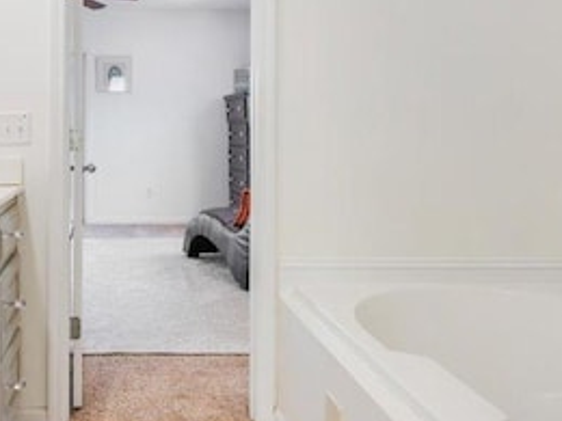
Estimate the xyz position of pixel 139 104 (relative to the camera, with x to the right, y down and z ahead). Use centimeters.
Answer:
(-158, -118, 663)

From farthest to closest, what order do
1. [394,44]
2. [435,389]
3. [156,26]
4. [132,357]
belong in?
1. [156,26]
2. [132,357]
3. [394,44]
4. [435,389]

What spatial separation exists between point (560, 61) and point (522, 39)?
6.4 inches

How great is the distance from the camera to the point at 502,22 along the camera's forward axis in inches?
97.0

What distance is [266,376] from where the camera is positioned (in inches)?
94.5

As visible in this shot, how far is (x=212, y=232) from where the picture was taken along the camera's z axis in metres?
4.74

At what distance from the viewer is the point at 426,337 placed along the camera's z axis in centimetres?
231

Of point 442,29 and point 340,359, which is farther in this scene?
point 442,29

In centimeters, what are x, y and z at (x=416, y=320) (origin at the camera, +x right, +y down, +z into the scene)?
(42, 36, 231)

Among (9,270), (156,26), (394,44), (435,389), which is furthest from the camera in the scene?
(156,26)

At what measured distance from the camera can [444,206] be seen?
251 centimetres

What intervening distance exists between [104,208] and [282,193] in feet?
15.4

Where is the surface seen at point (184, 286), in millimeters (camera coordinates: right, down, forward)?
(-679, 511, 4264)

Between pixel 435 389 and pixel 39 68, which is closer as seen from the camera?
pixel 435 389

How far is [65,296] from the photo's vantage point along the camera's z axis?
2203 mm

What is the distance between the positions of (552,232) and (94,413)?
1.84 meters

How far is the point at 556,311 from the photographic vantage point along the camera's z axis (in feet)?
7.82

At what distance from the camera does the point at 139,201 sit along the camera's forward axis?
22.1 feet

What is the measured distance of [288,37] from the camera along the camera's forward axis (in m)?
2.26

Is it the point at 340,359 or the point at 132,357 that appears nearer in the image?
the point at 340,359

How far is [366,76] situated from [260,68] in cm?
39

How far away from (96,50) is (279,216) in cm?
485

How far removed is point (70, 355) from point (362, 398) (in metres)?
1.20
